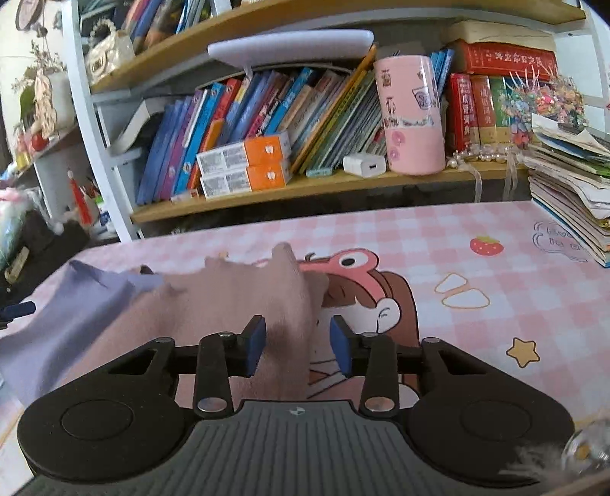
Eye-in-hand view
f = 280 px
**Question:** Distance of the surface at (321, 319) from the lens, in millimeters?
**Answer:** about 211 mm

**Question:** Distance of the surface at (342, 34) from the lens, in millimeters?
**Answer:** about 260 mm

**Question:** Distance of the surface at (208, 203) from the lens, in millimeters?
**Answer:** about 453 mm

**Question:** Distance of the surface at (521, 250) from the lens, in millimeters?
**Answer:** about 218 mm

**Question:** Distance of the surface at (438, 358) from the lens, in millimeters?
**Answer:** about 72 mm

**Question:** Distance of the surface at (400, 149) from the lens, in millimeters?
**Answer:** about 340 mm

